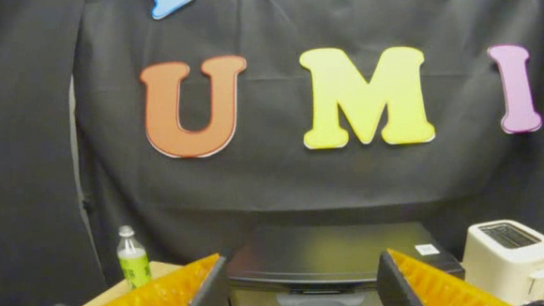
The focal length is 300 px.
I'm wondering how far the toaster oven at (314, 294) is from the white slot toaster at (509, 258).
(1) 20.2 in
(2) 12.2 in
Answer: 2
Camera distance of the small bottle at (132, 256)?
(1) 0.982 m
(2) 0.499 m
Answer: 2
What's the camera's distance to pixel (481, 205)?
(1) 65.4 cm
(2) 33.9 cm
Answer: 1
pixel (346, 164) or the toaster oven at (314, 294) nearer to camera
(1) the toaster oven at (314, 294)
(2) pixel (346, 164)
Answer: 1
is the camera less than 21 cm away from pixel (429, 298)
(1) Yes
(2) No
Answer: 1
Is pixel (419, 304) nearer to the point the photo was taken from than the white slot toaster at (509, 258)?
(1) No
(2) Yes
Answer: 2
